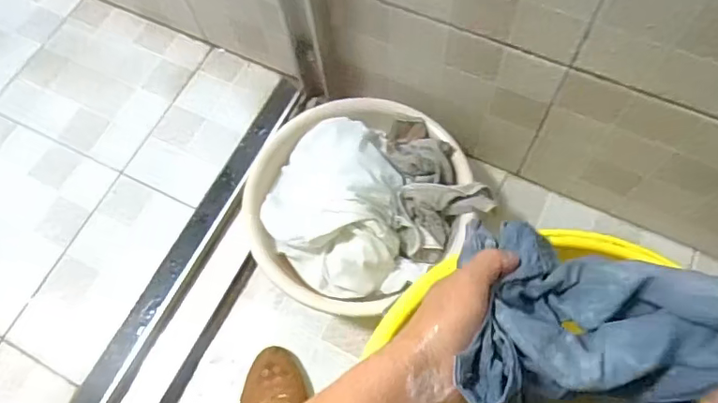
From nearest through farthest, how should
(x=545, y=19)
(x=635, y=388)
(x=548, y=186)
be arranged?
(x=635, y=388), (x=545, y=19), (x=548, y=186)

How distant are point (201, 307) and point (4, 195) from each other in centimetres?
39.3

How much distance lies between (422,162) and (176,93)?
468 millimetres

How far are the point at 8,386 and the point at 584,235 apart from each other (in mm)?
782

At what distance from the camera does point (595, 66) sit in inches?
22.85

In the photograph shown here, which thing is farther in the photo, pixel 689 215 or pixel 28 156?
pixel 28 156

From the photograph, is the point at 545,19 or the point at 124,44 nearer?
the point at 545,19

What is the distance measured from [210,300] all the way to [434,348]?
51.6 centimetres

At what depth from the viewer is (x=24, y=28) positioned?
3.235 ft

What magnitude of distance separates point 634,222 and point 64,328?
2.810 feet

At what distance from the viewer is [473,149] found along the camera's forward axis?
848mm

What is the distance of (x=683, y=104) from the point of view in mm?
576

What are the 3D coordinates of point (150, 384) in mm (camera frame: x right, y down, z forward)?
(-285, 250, 731)

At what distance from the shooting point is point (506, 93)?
70.2 centimetres

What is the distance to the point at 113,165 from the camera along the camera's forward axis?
0.873m

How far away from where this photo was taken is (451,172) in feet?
2.424

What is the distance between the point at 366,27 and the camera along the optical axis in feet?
2.306

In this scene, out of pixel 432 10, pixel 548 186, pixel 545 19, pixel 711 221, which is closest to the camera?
pixel 545 19

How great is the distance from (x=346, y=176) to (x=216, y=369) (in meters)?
0.335

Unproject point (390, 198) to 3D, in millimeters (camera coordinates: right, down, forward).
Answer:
(43, -5, 738)

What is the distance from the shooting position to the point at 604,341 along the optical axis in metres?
0.352

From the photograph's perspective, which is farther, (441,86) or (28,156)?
(28,156)

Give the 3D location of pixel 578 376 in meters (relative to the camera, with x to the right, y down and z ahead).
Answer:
(0.141, 0.112, 0.343)
